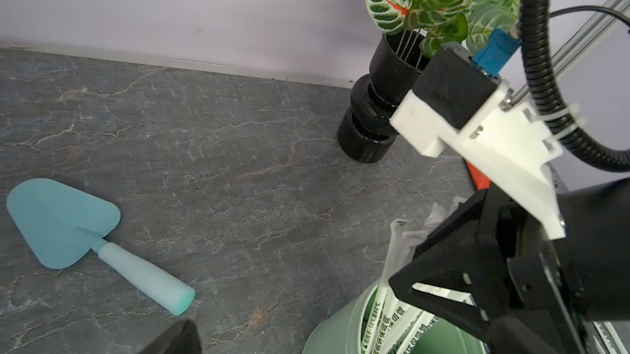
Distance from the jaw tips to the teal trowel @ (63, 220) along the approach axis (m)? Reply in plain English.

Moving straight along its axis, the tool tip reaches the level of the teal trowel @ (63, 220) after 0.190 metres.

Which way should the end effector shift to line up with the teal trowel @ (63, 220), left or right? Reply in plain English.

The teal trowel @ (63, 220) lies to the gripper's left.

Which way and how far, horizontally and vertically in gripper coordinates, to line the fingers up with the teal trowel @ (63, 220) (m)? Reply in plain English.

The in-plane displacement from the gripper axis to the teal trowel @ (63, 220) amounts to 0.281 metres to the left and 0.099 metres down.

